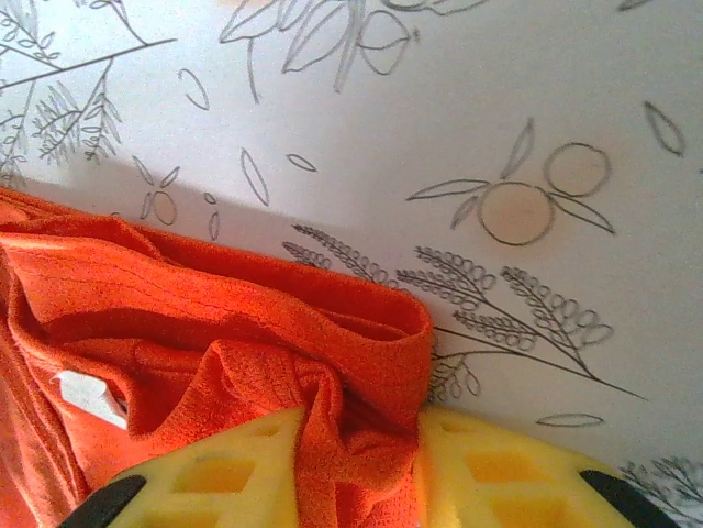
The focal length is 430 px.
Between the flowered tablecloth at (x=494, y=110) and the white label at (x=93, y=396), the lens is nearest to the flowered tablecloth.
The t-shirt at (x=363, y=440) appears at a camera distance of 83 mm.
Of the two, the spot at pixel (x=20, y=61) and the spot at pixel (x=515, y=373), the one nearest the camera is the spot at pixel (x=515, y=373).
